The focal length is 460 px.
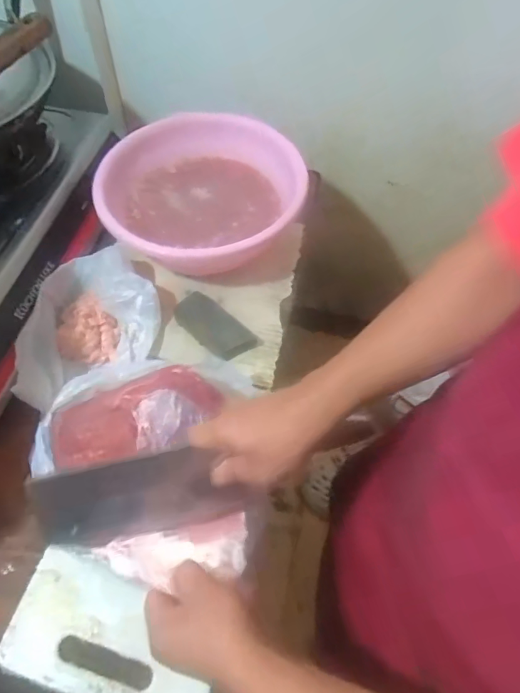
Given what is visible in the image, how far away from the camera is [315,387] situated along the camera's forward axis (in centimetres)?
38.8

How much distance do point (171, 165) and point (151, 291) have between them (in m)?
0.244

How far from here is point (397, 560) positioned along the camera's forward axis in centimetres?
37.8

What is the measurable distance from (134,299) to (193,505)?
29.3 centimetres

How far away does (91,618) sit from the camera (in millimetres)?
476

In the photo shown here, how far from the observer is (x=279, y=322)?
2.197 feet

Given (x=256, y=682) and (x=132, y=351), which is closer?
(x=256, y=682)

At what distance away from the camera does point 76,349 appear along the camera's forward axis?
1.994ft

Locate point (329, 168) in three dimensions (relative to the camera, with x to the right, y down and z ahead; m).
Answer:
(0.157, -0.400, 1.004)

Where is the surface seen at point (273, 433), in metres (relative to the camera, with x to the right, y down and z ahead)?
(0.011, 0.068, 0.387)

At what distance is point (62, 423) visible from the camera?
0.436 meters

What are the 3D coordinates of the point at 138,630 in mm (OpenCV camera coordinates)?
(-114, 264, 469)

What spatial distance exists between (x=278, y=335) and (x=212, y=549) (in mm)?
301

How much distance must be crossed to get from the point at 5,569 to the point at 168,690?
0.207m

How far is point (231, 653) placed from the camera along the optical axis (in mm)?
349

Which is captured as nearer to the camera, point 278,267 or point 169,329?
point 169,329

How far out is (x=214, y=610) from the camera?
377 mm

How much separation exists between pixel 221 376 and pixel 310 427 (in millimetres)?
217

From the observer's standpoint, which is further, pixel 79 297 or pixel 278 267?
pixel 278 267

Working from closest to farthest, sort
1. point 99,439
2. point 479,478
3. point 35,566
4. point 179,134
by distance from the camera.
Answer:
point 479,478, point 99,439, point 35,566, point 179,134

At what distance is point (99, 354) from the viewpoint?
0.619 meters

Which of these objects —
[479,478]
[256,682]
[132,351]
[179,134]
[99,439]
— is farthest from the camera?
[179,134]

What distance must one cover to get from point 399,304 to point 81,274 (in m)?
0.483
